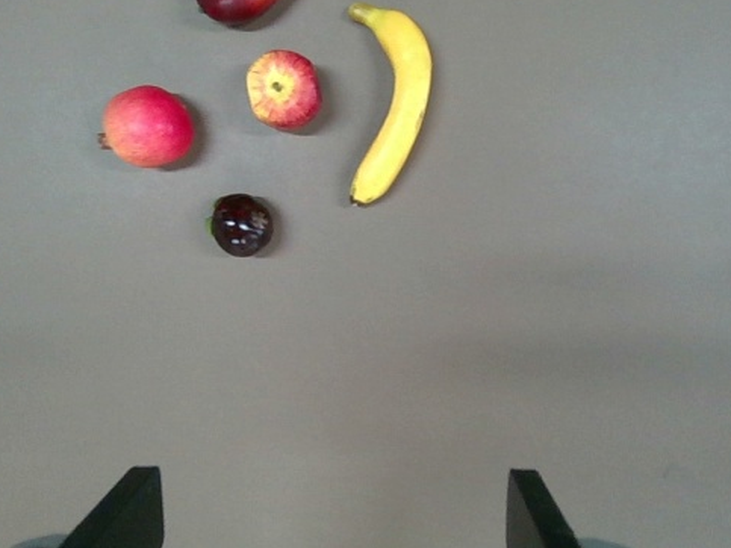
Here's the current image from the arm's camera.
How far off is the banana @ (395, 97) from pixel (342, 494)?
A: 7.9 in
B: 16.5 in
B: 16.5 in
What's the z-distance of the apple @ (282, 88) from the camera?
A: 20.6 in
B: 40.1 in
A: 20.6 in
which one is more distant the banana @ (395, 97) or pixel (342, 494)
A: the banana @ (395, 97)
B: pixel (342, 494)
B: pixel (342, 494)
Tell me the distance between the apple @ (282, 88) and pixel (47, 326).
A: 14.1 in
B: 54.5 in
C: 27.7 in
A: 14.1 in
